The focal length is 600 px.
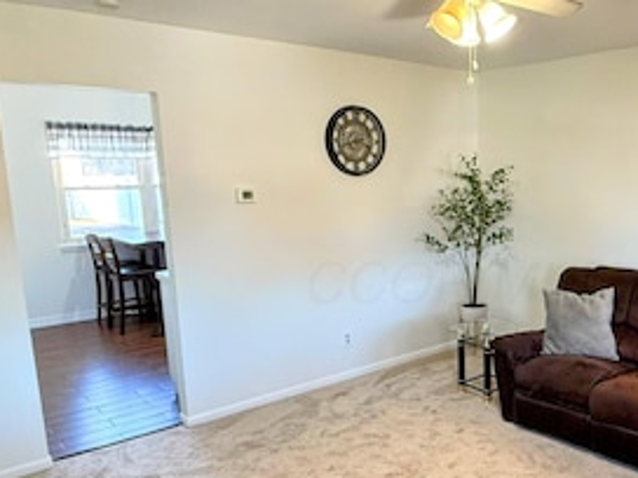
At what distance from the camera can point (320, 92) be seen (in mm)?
4478

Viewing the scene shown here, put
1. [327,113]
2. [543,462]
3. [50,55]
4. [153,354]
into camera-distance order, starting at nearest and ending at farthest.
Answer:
1. [543,462]
2. [50,55]
3. [327,113]
4. [153,354]

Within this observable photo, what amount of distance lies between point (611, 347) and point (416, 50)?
2484mm

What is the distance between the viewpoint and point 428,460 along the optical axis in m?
3.23

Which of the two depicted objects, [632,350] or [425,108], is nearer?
[632,350]

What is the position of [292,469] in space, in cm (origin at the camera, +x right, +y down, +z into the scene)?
(-11, 127, 334)

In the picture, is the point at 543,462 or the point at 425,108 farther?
the point at 425,108

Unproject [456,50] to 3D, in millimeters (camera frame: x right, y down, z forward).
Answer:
(1033, -1353, 4358)

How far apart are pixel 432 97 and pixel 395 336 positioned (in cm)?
201

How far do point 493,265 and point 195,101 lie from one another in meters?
2.78

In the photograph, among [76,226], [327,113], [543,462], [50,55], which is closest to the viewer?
[543,462]

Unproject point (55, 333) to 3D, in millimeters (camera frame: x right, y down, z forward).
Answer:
(-2612, 1041, 7097)

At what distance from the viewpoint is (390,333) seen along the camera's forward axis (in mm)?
4973

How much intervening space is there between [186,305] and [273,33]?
5.93 feet

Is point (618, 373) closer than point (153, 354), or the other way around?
point (618, 373)

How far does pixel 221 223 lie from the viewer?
4.21 meters

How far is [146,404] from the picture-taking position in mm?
4626

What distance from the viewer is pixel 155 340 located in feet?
21.2

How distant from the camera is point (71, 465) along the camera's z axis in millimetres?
3741

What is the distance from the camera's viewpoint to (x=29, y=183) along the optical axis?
7.45 m

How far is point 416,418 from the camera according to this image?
3829 millimetres

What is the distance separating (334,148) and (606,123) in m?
2.00

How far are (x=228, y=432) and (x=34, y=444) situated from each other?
1.02m
